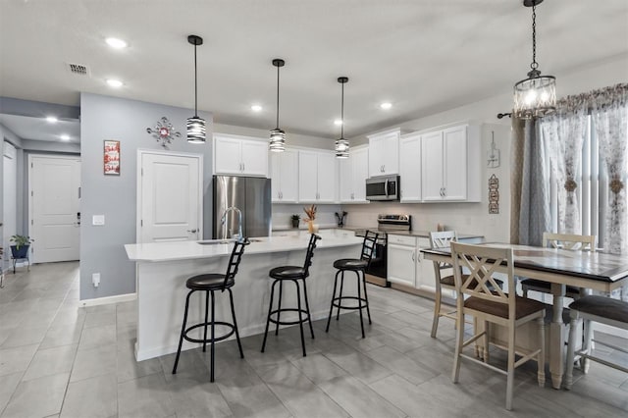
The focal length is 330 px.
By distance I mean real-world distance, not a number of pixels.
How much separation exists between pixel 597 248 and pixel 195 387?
3.91 m

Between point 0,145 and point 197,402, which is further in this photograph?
point 0,145

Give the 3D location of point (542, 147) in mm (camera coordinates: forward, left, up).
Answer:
(3727, -2554, 687)

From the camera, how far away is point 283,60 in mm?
3232

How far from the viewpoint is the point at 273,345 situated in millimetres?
3049

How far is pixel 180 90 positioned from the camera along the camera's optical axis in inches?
161

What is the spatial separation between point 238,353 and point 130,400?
0.89 metres

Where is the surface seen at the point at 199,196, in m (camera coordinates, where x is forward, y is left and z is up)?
(4.93, 1.69, 0.18)

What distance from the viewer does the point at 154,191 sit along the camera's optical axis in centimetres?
461

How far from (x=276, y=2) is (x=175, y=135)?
118 inches

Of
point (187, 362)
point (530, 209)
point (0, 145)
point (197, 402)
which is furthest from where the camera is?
point (0, 145)

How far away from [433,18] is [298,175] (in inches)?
152

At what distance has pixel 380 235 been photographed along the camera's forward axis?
210 inches

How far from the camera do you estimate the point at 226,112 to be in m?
5.03

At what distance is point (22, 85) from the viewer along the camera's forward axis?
389 centimetres

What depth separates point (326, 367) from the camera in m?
2.64

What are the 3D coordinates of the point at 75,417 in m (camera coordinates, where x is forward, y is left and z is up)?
(2.02, 1.45, -1.26)

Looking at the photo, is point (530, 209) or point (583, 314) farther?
point (530, 209)

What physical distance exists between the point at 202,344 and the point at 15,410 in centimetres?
126

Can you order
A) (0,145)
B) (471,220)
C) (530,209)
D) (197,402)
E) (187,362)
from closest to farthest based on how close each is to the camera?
1. (197,402)
2. (187,362)
3. (530,209)
4. (471,220)
5. (0,145)

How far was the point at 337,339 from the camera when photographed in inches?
126

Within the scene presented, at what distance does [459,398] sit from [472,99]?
364 centimetres

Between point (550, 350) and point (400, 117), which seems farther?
point (400, 117)
